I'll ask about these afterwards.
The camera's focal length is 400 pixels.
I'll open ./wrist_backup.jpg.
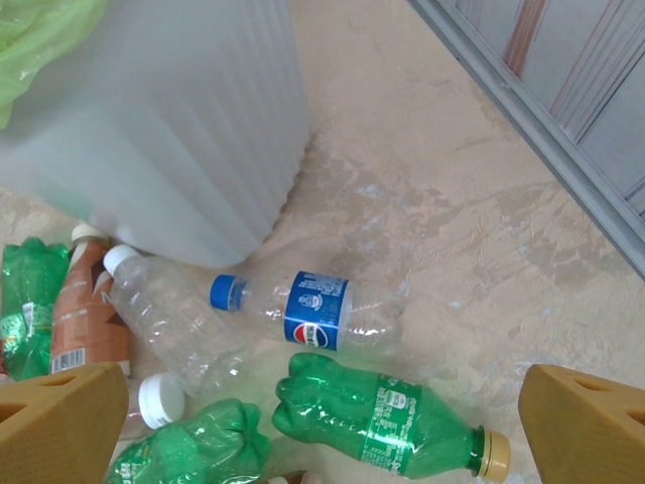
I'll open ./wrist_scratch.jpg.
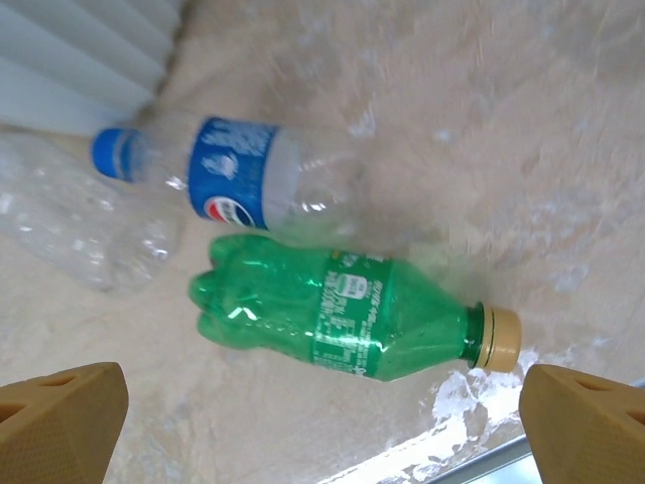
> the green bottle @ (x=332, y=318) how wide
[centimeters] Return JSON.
{"result_cm": 5.5}
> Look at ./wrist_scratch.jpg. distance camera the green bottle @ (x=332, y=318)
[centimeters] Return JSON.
{"result_cm": 17.8}
